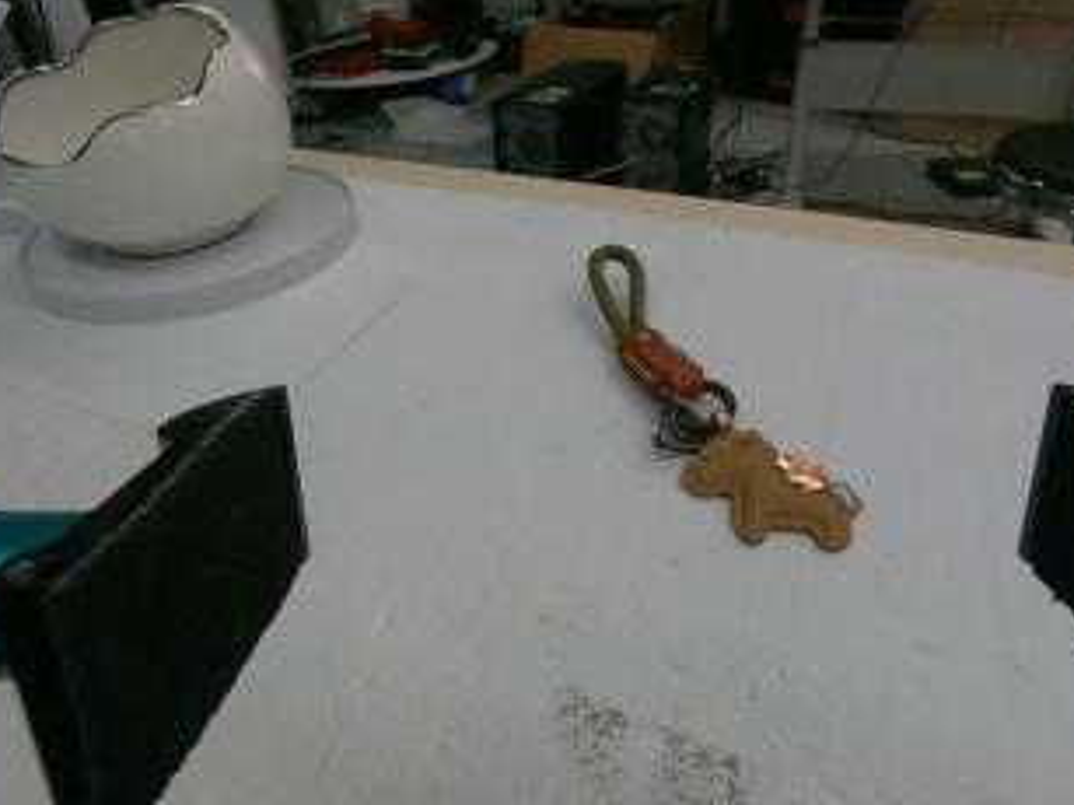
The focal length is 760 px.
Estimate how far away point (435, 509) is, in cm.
24.9
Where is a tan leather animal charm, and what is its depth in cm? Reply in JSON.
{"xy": [722, 439], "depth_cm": 27.0}
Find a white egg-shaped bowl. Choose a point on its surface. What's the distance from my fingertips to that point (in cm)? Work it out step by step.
Where the fingertips would meet: pixel (640, 428), depth ≈ 11.2 cm
White egg-shaped bowl: pixel (134, 131), depth ≈ 31.9 cm
Ahead = object depth - fingertip depth = 31.9 - 11.2 = 20.7 cm
Right of the fingertips ≈ -19.7 cm
Down from the fingertips ≈ -11.3 cm
Total distance = sqrt(ahead^2 + right^2 + down^2) = sqrt(20.7^2 + (-19.7)^2 + (-11.3)^2) = 30.7 cm
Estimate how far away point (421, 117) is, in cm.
272.6
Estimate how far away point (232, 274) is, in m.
0.36
